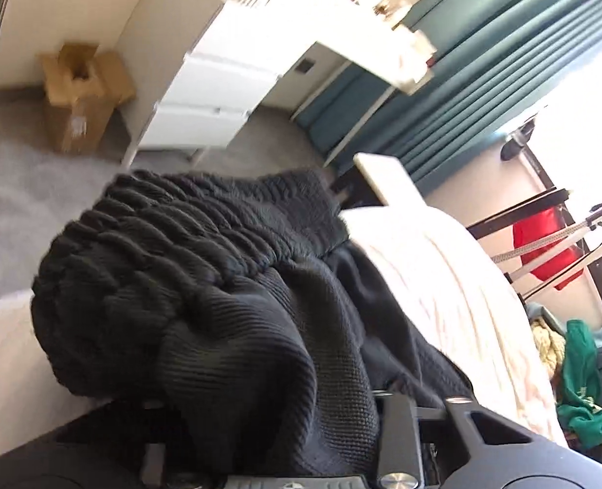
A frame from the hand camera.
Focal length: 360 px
**Question:** Distance of the surface at (508,337) from the lens, in inches?
**Answer:** 20.4

**Question:** Tell me how far into the scene the surface at (58,93) sits, measured from the camera. Report lengths in inches.
**Answer:** 30.5

**Question:** Estimate the camera's range to the surface at (84,58). Report lengths in inches.
**Answer:** 35.8

**Question:** Is it the surface at (290,157) or the surface at (139,97) that's closer to the camera?
**Answer:** surface at (139,97)

**Question:** Determine the distance from the surface at (508,337) to the surface at (546,78). Report lengths in inches.
**Answer:** 56.7

**Question:** Please estimate how far the surface at (7,321) lies from the surface at (290,157). Report lengths in inches.
**Answer:** 66.3

**Question:** Which object has the greater depth, the surface at (546,78) or the surface at (7,321)?
**Answer:** surface at (546,78)

**Question:** what's the real distance the surface at (139,97) to the surface at (84,58)
Report lengths in inches.
**Answer:** 11.1

